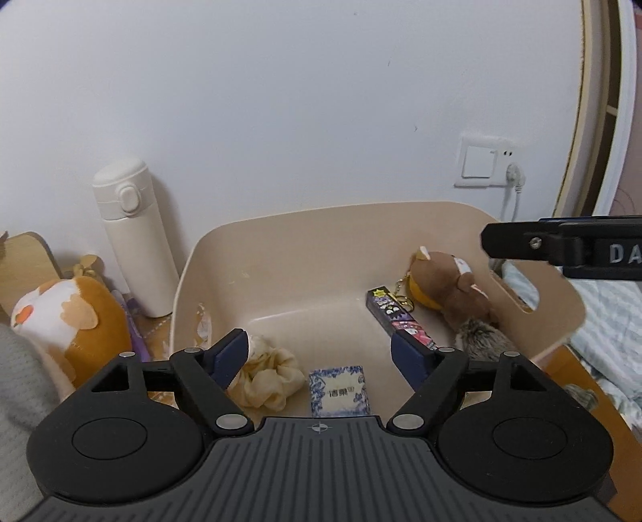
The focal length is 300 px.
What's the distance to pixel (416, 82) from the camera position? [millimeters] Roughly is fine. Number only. 325
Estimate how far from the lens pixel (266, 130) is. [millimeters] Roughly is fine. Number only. 312
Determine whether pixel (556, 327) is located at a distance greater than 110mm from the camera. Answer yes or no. yes
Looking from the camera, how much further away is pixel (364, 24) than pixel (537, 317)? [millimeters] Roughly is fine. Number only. 42
